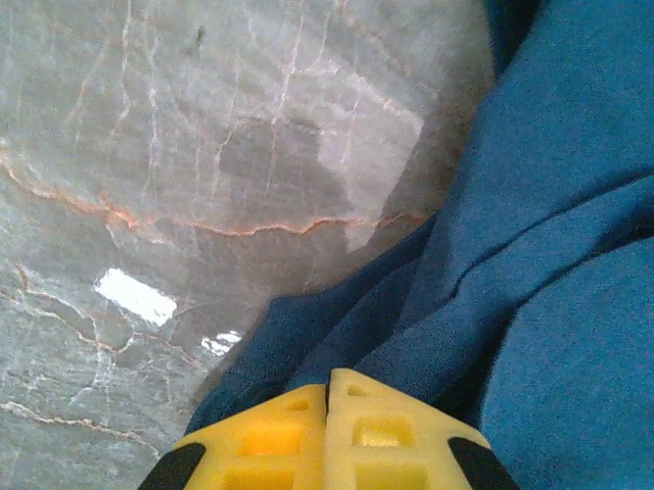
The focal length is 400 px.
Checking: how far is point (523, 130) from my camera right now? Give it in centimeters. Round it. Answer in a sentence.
Point (523, 130) has a depth from the camera of 12 centimeters.
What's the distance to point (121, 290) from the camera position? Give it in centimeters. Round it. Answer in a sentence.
From where the picture was taken, point (121, 290) is about 12 centimeters away.
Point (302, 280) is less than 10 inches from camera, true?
yes
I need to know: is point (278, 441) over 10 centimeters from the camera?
no
